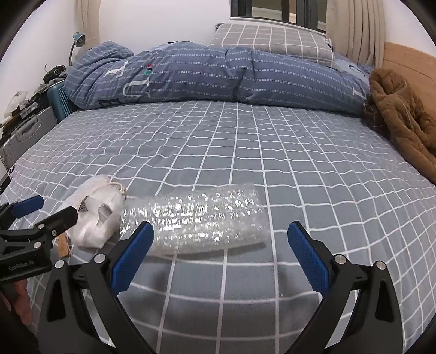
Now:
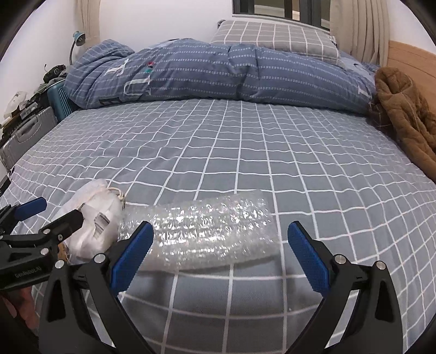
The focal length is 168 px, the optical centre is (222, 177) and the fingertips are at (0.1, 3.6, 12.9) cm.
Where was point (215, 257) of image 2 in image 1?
[210, 242]
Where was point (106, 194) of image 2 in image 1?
[108, 188]
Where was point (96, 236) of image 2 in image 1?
[99, 225]
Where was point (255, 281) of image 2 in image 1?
[248, 267]
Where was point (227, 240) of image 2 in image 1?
[221, 226]
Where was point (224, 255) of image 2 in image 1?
[218, 239]
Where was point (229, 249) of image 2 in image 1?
[222, 234]
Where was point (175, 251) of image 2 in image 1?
[173, 235]
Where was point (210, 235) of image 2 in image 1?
[205, 221]
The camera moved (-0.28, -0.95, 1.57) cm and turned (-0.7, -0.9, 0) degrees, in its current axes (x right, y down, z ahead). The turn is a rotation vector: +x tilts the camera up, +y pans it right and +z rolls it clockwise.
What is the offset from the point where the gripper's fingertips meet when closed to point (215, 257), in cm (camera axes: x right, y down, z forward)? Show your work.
Same point in image 1: (210, 242)
Lens distortion: too large to triangulate
Estimated depth ≈ 12.2 cm
Right of the camera ≈ -0.5 cm
Down from the camera ≈ 6.3 cm
From the fingertips = (right, down, depth) - fingertips = (-0.5, 6.3, 12.2) - (0.1, 3.6, 12.9) = (-0.6, 2.7, -0.7) cm
Between the fingers? no
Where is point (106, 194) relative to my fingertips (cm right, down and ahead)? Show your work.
Same point in image 1: (108, 188)
Lens distortion: too large to triangulate
Estimated depth ≈ 17.1 cm
Right of the camera ≈ -14.2 cm
Down from the camera ≈ 2.1 cm
From the fingertips = (right, down, depth) - fingertips = (-14.2, 2.1, 17.1) - (0.1, 3.6, 12.9) = (-14.3, -1.5, 4.2) cm
Between the fingers? no
